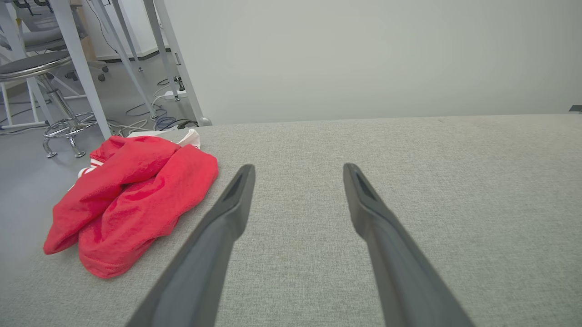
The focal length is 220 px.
72 cm: is the spot at pixel x=158, y=106 farther than that from the camera? Return a boolean. Answer: True
Is the gap between the camera and the spot at pixel x=189, y=43 smaller than 100 cm? Return a boolean. Answer: True
What is the true 3D distance from the spot at pixel x=388, y=83 to the spot at pixel x=366, y=140 (centimeters)? Answer: Approx. 32.7 cm.
depth of the spot at pixel x=277, y=182
In centimeters, please. Answer: Approx. 31.0 cm.
Tell me the distance between the camera and the spot at pixel x=366, y=140. In centimeters, please. Answer: Approx. 37.7 cm.
Which is at less depth: the spot at pixel x=388, y=83 or the spot at pixel x=306, y=171? Answer: The spot at pixel x=306, y=171.
camera to the spot at pixel x=105, y=258 distance pls
In centimeters, please. Answer: Approx. 21.5 cm.
